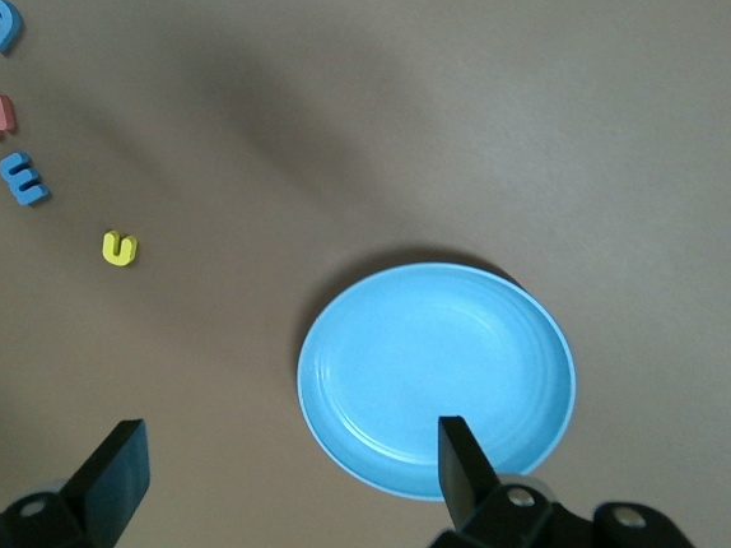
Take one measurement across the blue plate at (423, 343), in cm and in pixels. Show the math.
Actual span ≈ 19.5 cm
Edges: (304, 417), (564, 339)
Span in the image = √((564 − 304)² + (417 − 339)²) = 271 px
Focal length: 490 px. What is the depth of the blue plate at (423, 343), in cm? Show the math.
Distance = focal length × actual span / span in the image = 490 × 19.5 / 271 = 35.3 cm
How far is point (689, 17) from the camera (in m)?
0.288
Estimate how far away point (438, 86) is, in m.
0.319
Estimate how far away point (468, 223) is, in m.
0.342
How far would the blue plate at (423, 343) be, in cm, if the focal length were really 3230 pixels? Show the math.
Distance = focal length × actual span / span in the image = 3230 × 19.5 / 271 = 232.4 cm
